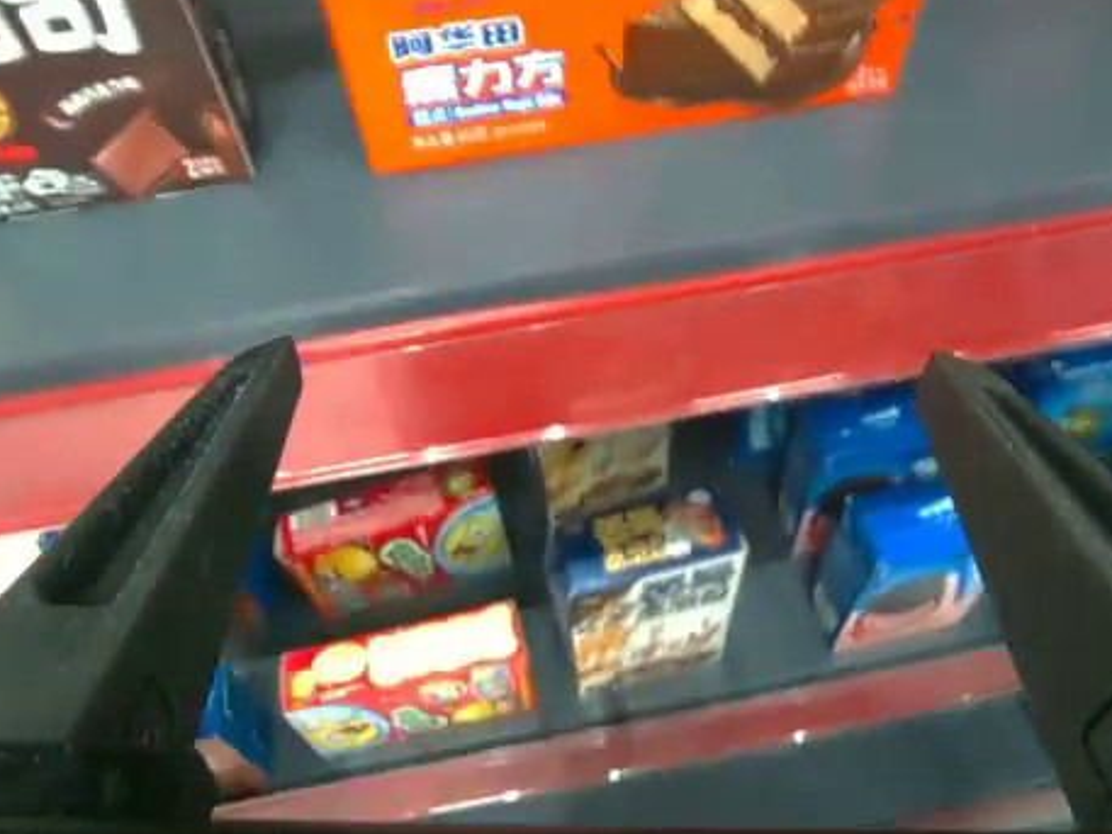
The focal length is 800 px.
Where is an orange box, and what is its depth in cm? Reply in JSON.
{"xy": [504, 64], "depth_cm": 21.4}
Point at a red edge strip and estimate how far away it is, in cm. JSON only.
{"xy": [796, 327], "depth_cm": 21.7}
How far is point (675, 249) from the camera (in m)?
0.213
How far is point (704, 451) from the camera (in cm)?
61.1
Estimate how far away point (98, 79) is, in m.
0.212
